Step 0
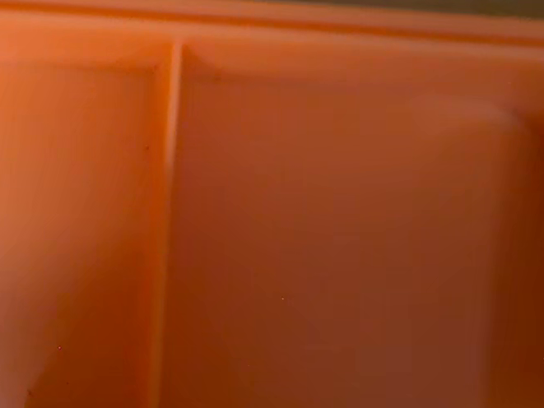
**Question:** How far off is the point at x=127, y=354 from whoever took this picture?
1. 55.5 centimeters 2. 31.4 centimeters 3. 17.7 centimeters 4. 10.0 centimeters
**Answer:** 4

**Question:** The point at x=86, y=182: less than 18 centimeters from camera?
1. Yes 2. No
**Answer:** 1

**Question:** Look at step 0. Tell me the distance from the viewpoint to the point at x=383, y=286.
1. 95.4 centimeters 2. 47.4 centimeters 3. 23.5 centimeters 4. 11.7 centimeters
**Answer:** 4

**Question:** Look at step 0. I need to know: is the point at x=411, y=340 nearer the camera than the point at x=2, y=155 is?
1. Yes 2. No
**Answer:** 2

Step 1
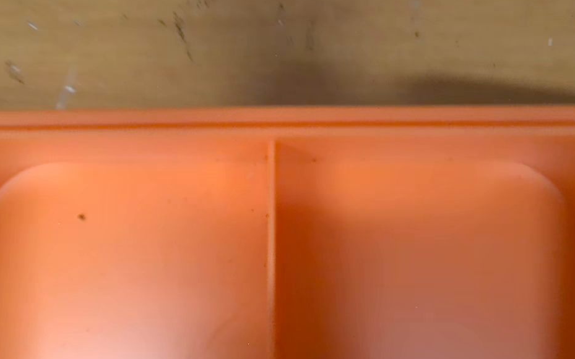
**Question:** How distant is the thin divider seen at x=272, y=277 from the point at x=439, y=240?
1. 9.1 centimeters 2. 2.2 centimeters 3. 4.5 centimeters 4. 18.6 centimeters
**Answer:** 3

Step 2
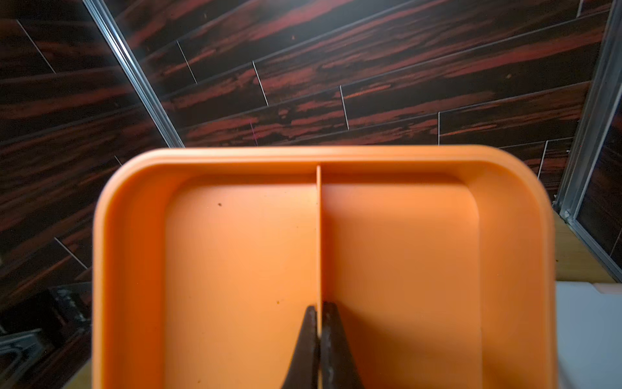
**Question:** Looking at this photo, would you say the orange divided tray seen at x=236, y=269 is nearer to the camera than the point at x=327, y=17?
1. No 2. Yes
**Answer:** 2

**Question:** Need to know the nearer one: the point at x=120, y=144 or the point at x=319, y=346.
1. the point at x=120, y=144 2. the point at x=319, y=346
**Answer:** 2

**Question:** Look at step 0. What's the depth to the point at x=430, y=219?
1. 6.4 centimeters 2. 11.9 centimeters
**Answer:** 2

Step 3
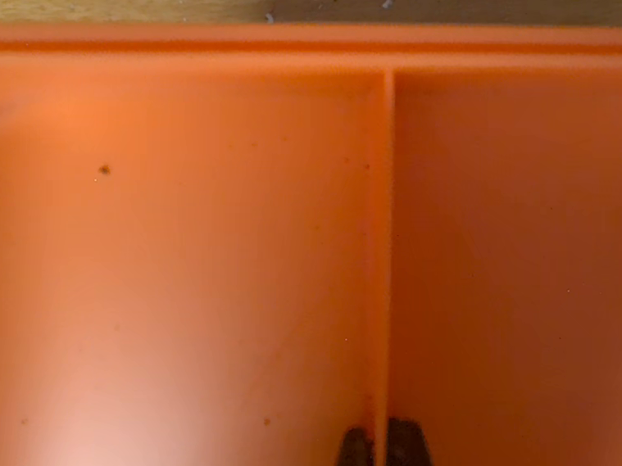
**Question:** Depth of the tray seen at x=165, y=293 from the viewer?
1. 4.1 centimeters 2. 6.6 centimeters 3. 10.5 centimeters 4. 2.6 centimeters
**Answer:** 3

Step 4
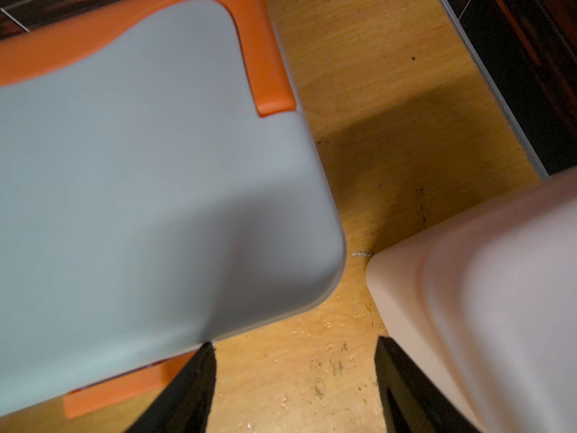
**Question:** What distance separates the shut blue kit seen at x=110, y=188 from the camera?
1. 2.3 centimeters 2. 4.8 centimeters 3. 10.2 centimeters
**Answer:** 3

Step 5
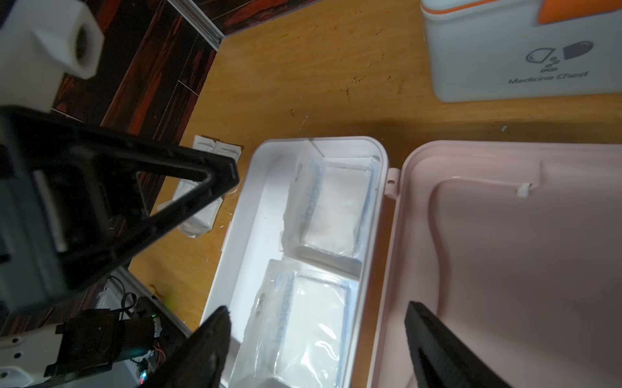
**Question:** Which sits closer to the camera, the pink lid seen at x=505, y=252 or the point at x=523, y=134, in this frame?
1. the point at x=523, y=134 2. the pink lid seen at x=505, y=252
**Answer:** 2

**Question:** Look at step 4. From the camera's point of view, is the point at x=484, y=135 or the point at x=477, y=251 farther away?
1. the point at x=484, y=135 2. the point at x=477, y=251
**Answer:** 1

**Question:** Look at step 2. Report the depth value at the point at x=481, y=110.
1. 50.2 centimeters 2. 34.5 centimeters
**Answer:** 1

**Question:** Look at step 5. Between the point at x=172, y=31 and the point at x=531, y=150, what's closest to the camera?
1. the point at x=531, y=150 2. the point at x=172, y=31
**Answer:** 1

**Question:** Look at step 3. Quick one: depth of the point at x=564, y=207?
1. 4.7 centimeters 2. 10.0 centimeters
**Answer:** 2

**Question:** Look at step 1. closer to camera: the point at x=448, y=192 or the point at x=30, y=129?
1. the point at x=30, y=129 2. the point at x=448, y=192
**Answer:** 1

